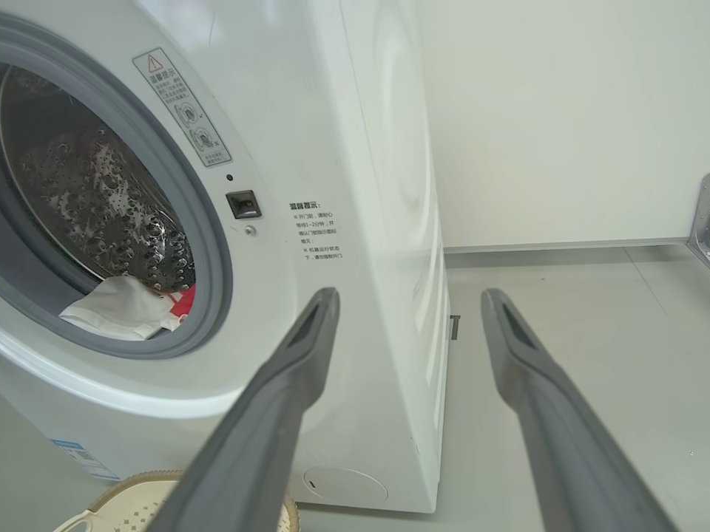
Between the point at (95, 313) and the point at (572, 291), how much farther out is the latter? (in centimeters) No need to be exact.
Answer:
39
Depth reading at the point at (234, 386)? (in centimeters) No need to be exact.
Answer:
43
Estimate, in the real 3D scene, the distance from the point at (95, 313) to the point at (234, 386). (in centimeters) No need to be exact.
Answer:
20
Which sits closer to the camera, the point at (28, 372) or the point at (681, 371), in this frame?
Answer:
point at (28, 372)
